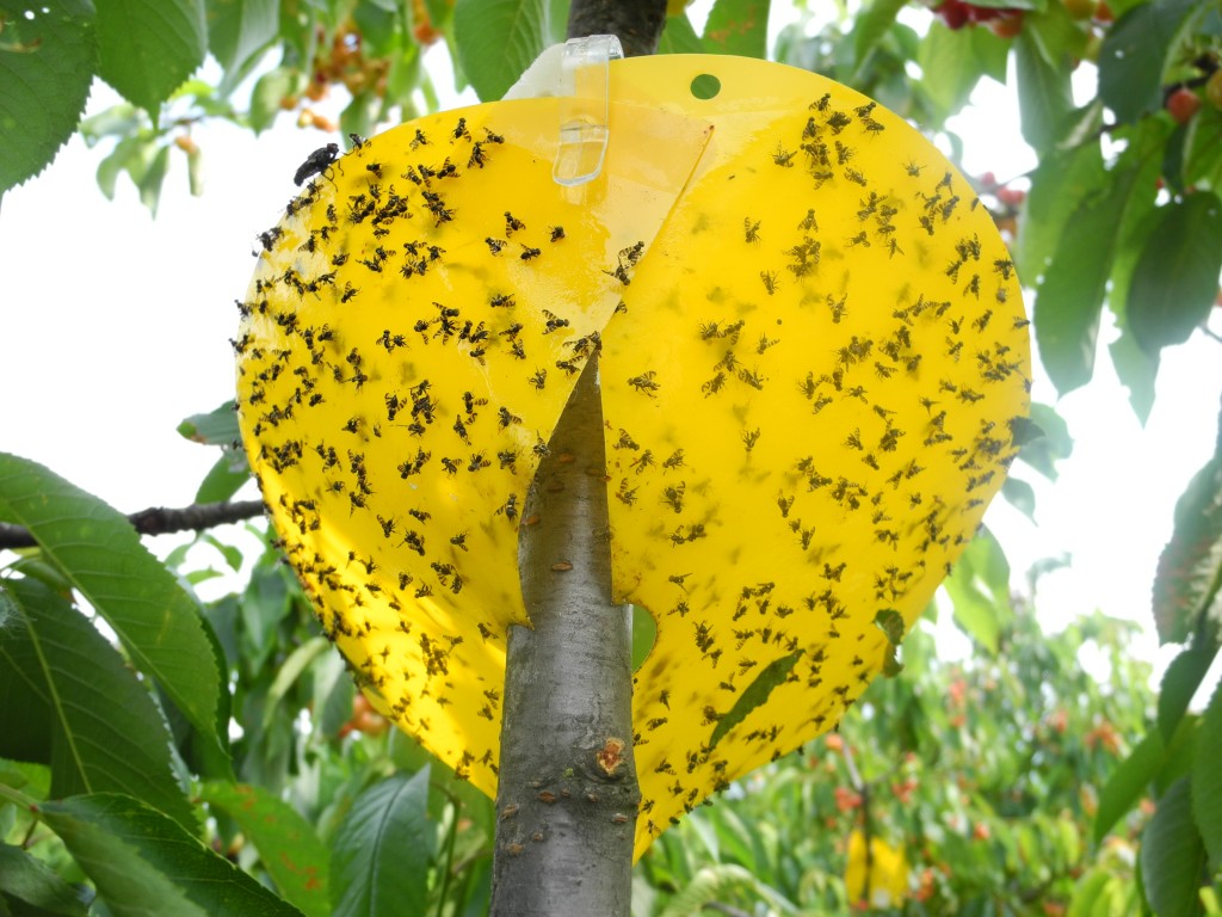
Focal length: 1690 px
Operator: Is the separation between the yellow sticky trap near (713, 399) and the camera under 60 centimetres?
Robot: yes
Operator: Is the separation between the spot at (598, 455) and the camera under 14 centimetres?
Robot: no
Operator: Is the separation between the plastic hanging clip near (584, 108) and the camera under 10 centimetres?
Robot: no
Operator: Is the separation between the spot at (730, 623) and the camera under 20 centimetres?
Robot: no
Operator: Is the separation between the spot at (470, 679) and the camera under 20 centimetres?
Robot: no
Operator: Is the separation between the spot at (641, 438) and the camera under 60 centimetres?
Robot: yes
Operator: Measure the straight-line distance from the yellow sticky trap near (713, 399) to the plastic hanging clip near (584, 108).
Robot: 6.4 centimetres
